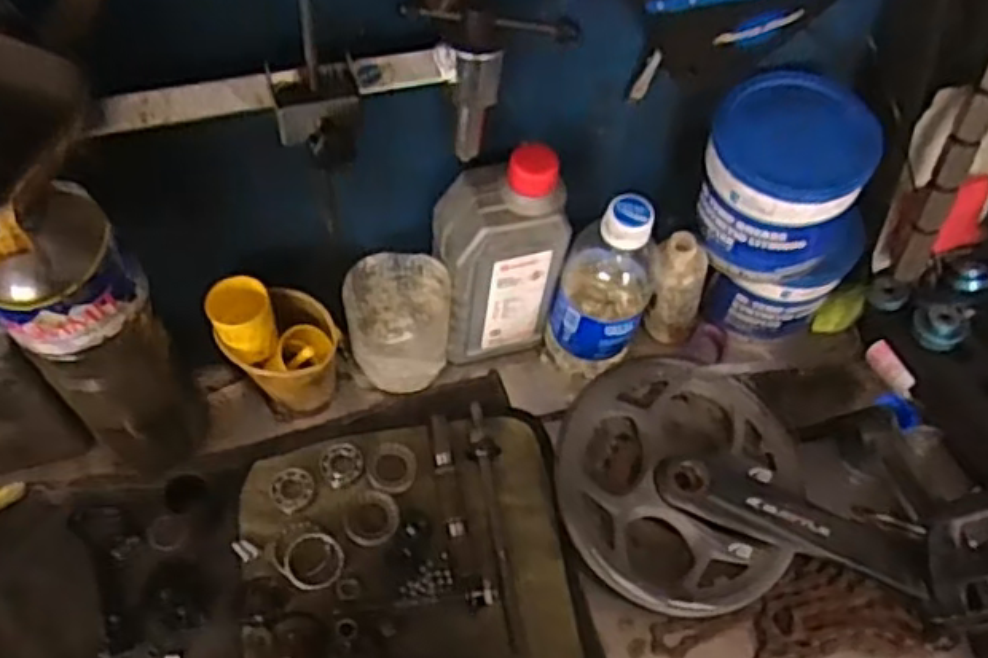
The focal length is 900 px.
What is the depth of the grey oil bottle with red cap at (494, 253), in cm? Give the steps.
Edges: (492, 164), (517, 351)
Physical size ≈ 12.9 cm
Size in pixels = √((517 - 492)² + (351 - 164)²) = 189 px
Distance = focal length · physical size / size in pixels = 900 · 12.9 / 189 = 61.4 cm
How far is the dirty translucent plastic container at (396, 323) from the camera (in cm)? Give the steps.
Edges: (396, 252), (396, 394)
Physical size ≈ 10.0 cm
Size in pixels = 394 - 252 = 142 px
Distance = focal length · physical size / size in pixels = 900 · 10.0 / 142 = 63.4 cm
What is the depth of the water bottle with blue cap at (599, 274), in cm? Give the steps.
Edges: (638, 193), (575, 375)
Physical size ≈ 13.5 cm
Size in pixels = √((638 - 575)² + (375 - 193)²) = 193 px
Distance = focal length · physical size / size in pixels = 900 · 13.5 / 193 = 63.0 cm
